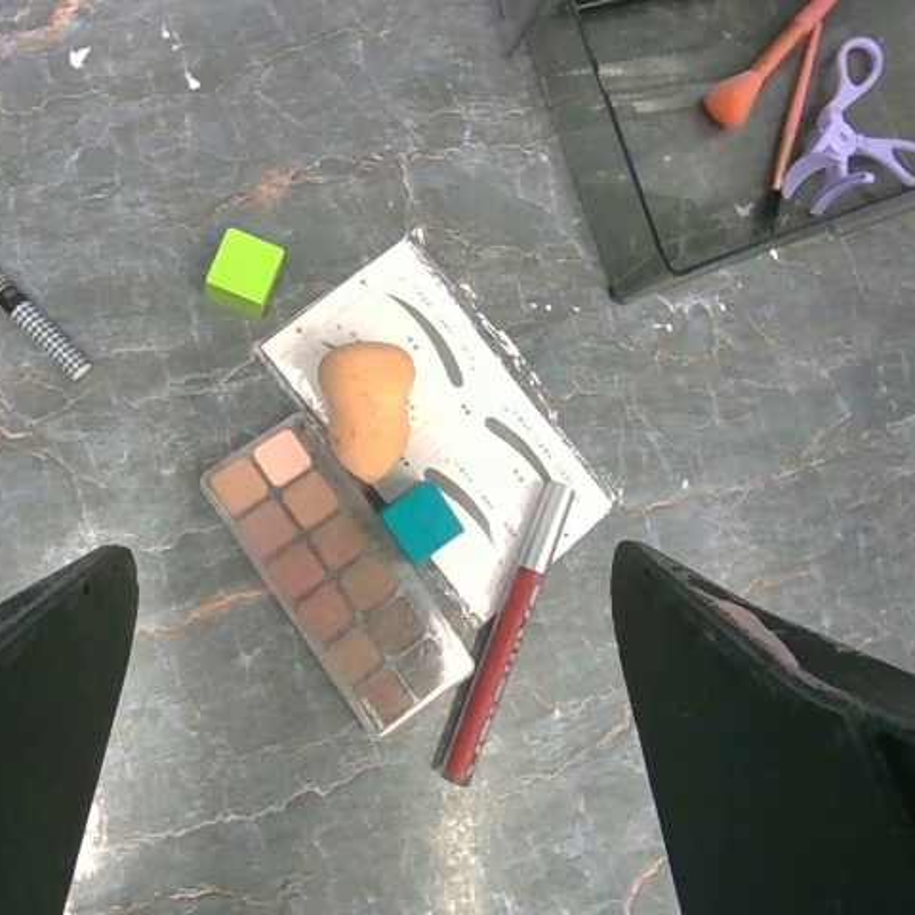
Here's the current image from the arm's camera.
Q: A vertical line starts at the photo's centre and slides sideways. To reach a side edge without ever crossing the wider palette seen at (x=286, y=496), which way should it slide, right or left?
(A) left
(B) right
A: (B) right
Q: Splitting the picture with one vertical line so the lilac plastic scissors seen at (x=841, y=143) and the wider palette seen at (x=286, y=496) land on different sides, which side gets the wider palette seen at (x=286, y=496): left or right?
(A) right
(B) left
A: (B) left
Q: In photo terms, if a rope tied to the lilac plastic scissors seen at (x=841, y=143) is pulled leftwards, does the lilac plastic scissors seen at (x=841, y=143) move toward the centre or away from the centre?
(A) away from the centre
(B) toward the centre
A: (B) toward the centre
